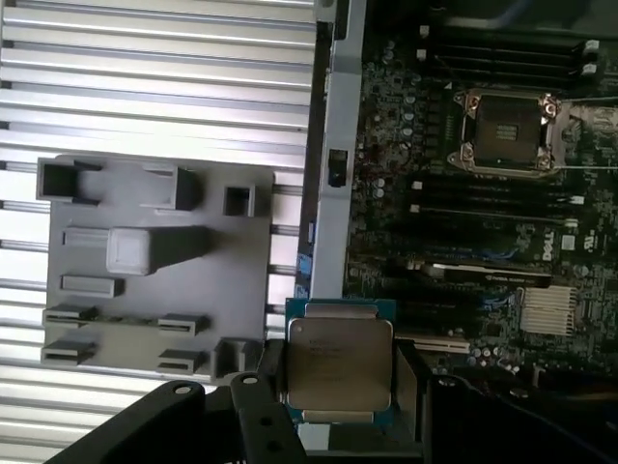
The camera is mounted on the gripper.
Weighing pixel (388, 334) against the slatted metal table near (146, 87) for camera distance, the nearer is pixel (388, 334).
Weighing the board near (507, 130) against the cpu near (339, 365) for camera distance, the nearer is the cpu.
Weighing pixel (337, 42) against pixel (239, 35) for camera distance, the nearer is pixel (337, 42).
Weighing pixel (407, 348) against pixel (62, 25) for camera distance, the nearer is pixel (407, 348).
